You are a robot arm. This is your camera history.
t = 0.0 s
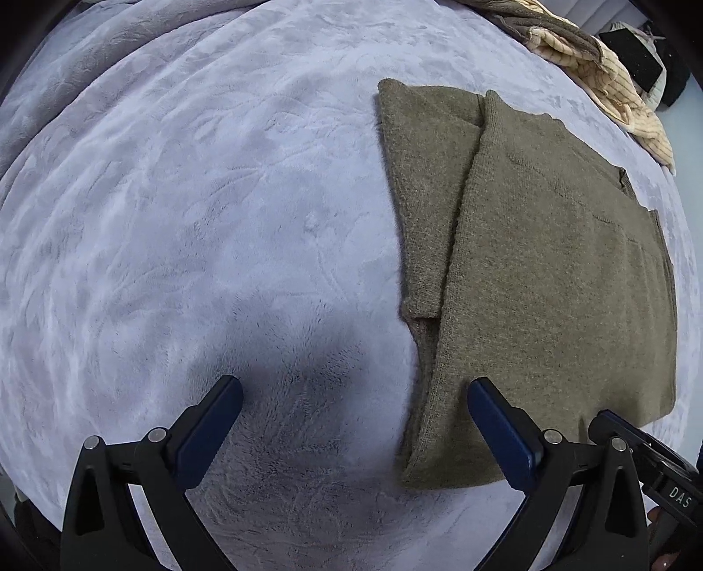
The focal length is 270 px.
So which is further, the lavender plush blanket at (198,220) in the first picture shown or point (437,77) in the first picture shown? point (437,77) in the first picture shown
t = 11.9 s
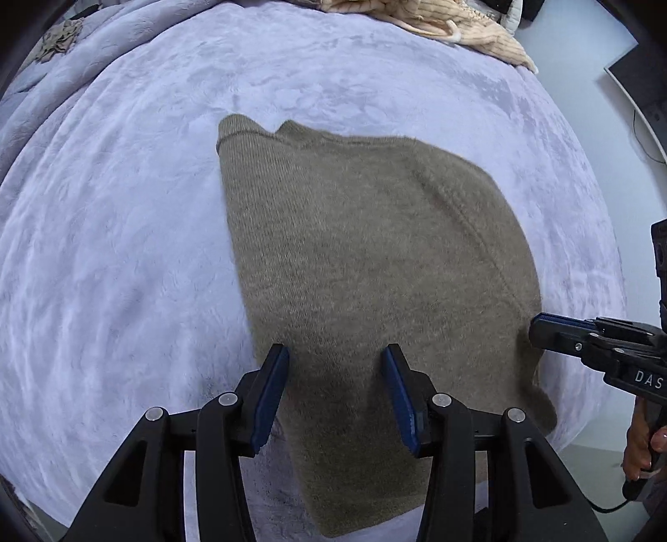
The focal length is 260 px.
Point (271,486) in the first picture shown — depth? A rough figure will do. about 10 centimeters
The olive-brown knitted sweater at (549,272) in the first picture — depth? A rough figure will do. about 14 centimeters
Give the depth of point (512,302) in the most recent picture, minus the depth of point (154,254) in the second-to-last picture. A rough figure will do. 4 centimeters
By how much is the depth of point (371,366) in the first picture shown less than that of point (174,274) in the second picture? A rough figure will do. 3 centimeters
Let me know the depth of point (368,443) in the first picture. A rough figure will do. about 12 centimeters
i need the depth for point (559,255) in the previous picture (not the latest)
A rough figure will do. about 15 centimeters
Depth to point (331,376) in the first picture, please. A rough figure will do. about 12 centimeters
